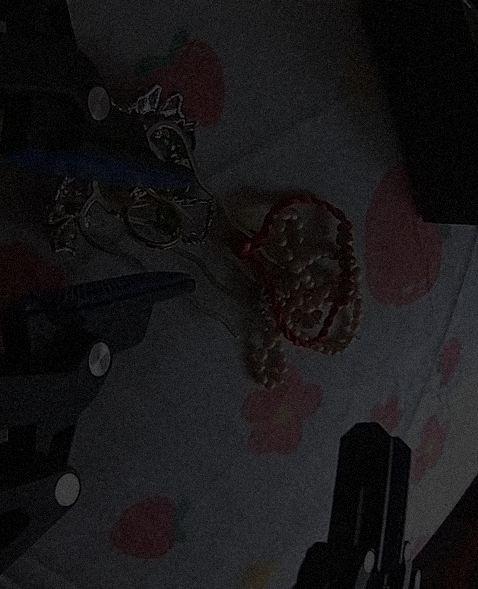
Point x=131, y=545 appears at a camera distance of sixteen centimetres.
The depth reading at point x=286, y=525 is twenty-one centimetres.
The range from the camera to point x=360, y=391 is twenty-two centimetres.
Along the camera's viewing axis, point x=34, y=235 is twelve centimetres out.
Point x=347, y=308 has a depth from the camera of twenty centimetres.
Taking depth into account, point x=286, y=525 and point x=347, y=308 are twelve centimetres apart.
